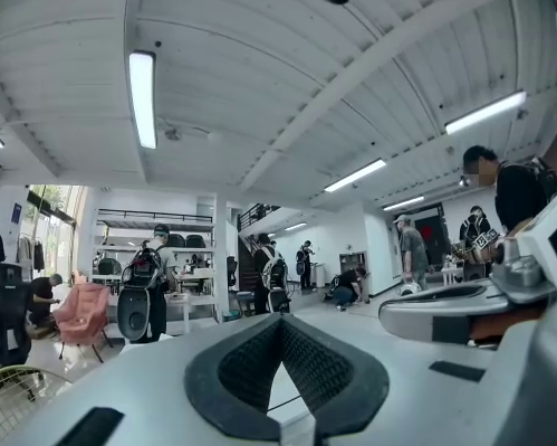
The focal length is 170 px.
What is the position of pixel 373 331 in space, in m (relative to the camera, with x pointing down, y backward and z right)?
(1.648, -2.094, 1.473)

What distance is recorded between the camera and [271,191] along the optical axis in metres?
4.035

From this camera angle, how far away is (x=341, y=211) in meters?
5.080

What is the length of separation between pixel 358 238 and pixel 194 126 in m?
4.576

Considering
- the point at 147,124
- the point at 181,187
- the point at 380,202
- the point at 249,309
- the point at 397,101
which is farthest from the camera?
the point at 380,202

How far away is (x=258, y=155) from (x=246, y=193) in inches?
47.33

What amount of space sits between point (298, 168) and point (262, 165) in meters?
0.748

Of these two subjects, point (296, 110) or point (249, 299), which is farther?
point (249, 299)

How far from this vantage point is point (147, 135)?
1.425 m

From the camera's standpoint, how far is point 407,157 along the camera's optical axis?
2598 millimetres

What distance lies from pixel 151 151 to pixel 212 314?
121.38 inches

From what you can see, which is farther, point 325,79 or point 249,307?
point 249,307

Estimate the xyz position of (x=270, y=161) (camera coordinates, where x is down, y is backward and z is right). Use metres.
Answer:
(-0.952, -2.526, -0.118)

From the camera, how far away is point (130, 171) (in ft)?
8.101

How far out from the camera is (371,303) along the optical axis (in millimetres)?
3534

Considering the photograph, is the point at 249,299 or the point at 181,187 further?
the point at 181,187

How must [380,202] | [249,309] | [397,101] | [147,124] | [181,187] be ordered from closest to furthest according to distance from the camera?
[147,124]
[397,101]
[249,309]
[181,187]
[380,202]

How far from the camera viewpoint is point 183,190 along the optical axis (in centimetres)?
305.1

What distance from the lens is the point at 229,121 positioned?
189.3 centimetres

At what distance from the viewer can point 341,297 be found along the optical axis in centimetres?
362.6

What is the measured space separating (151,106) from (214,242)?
2355mm

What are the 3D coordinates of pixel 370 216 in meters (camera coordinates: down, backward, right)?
(-0.222, -4.666, 2.723)

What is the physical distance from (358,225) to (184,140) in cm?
455.8
